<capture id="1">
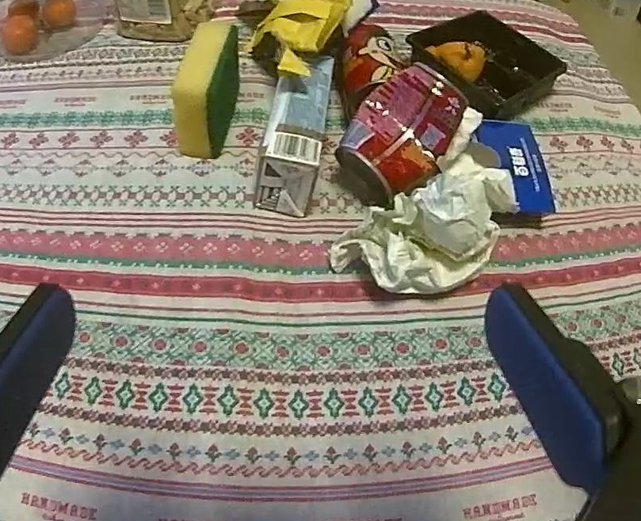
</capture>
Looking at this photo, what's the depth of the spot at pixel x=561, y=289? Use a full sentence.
In this image, the depth of the spot at pixel x=561, y=289 is roughly 289 millimeters.
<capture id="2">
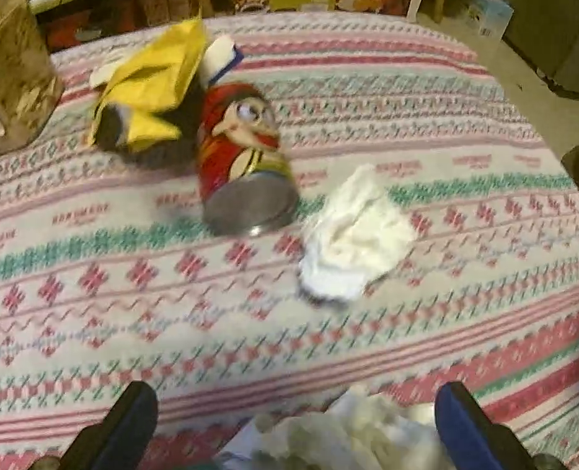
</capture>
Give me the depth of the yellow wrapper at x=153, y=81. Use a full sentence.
The camera is separated from the yellow wrapper at x=153, y=81 by 181 millimeters.
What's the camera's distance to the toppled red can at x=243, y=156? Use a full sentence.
The toppled red can at x=243, y=156 sits 185 millimeters from the camera.
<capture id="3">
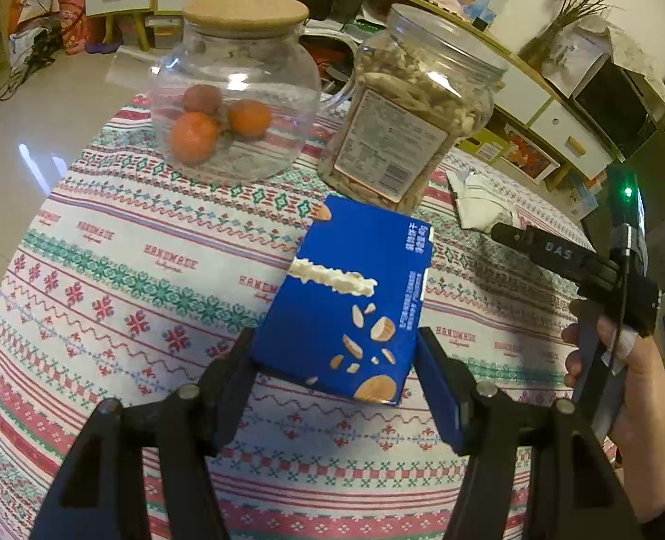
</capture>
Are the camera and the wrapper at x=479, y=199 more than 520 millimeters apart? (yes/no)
No
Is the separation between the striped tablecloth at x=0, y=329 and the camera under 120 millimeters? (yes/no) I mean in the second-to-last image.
No
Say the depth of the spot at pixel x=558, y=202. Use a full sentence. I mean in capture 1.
Seen from the camera, the spot at pixel x=558, y=202 lies at a depth of 331 millimeters.
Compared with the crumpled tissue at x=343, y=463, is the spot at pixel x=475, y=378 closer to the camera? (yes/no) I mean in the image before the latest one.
No
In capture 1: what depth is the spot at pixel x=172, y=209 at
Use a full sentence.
The photo places the spot at pixel x=172, y=209 at a depth of 301 millimeters.
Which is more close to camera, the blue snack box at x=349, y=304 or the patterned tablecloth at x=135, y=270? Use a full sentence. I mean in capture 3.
In the depth comparison of the blue snack box at x=349, y=304 and the patterned tablecloth at x=135, y=270, the closer one is the blue snack box.
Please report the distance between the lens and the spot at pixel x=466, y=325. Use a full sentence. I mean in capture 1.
Seen from the camera, the spot at pixel x=466, y=325 lies at a depth of 275 millimeters.
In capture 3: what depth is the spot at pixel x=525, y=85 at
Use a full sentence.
The distance between the camera and the spot at pixel x=525, y=85 comes out to 661 millimeters.
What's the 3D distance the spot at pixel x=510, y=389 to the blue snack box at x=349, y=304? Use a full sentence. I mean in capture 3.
The distance from the spot at pixel x=510, y=389 to the blue snack box at x=349, y=304 is 198 millimeters.
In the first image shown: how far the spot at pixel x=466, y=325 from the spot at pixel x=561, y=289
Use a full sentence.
distance from the spot at pixel x=466, y=325 to the spot at pixel x=561, y=289 is roughly 74 millimeters
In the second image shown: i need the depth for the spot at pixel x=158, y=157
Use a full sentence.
In camera coordinates, the spot at pixel x=158, y=157 has a depth of 244 millimeters.
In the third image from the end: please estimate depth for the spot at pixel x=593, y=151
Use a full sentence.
The camera sees the spot at pixel x=593, y=151 at a depth of 362 millimeters.
